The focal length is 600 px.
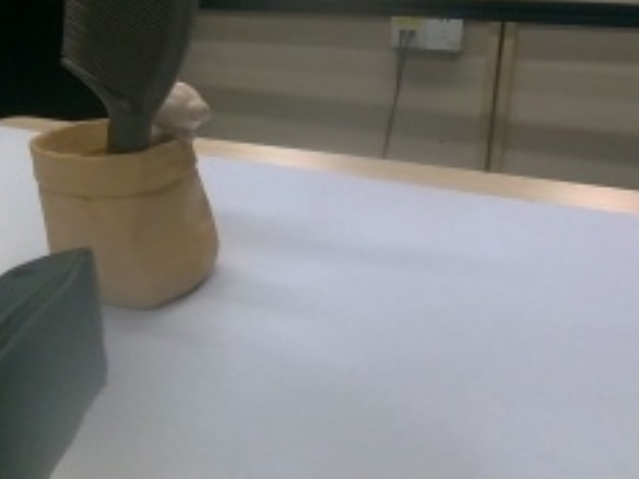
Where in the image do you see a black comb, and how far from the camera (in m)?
(128, 1), 0.210 m

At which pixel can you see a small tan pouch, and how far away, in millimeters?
[125, 221], 274 millimeters

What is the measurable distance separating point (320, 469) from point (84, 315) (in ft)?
0.467

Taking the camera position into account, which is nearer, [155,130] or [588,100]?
[155,130]

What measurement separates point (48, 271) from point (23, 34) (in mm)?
1488

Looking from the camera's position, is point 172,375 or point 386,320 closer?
point 172,375

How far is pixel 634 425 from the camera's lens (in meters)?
0.218

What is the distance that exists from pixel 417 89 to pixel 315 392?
136.0 cm

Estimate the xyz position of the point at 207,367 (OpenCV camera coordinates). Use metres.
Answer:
(-0.047, 0.054, 0.255)

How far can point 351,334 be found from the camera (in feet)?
0.897

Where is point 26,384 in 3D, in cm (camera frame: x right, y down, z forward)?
(-3.4, 1.7, 7.0)

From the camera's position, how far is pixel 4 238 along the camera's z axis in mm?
369

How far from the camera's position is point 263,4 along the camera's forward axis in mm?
1546

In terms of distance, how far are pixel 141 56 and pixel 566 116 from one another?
134.7 cm

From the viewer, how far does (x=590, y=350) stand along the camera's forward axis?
258 millimetres

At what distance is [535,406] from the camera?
22.9cm

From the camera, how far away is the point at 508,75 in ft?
4.599

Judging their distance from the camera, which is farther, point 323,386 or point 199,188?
point 199,188

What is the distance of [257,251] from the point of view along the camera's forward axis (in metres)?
0.349
